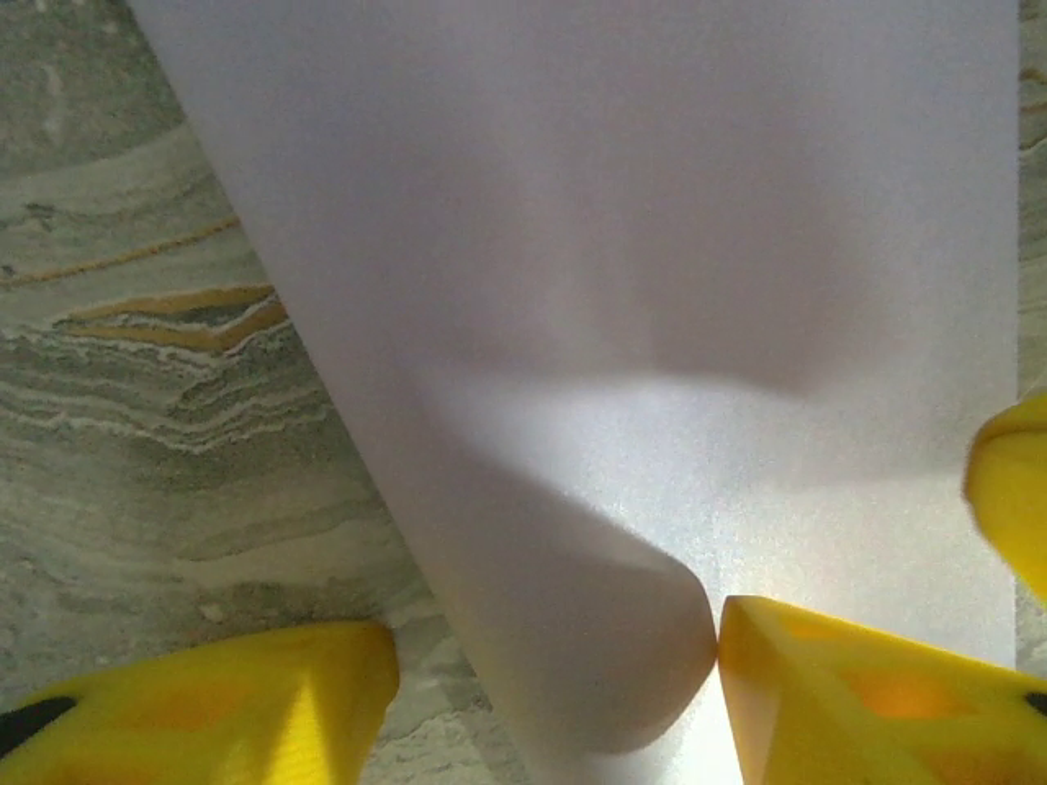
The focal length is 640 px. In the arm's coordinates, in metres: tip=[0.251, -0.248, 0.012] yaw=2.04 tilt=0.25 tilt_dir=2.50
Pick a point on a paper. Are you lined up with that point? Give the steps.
Paper: pixel (645, 282)
Spot straight below the gripper: (540, 634)
Error right in the image: about 0.013 m
Error up in the image: about 0.052 m
Image right, in the arm's axes = (cos(yaw), sin(yaw)) = (cos(2.04), sin(2.04)) = (-0.452, 0.892)
Image up, in the arm's axes = (-sin(yaw), cos(yaw)) = (-0.892, -0.452)
Move = error right * image right + error up * image up = 0.013 * (-0.452, 0.892) + 0.052 * (-0.892, -0.452) = (-0.052, -0.012) m
Goal = tip + move = (0.251, -0.248) + (-0.052, -0.012) = (0.199, -0.260) m
Distance to move = sqrt((-0.052)^2 + (-0.012)^2) = 0.053 m
Lined up (within 0.02 m)? 0.053 >= 0.02, so no
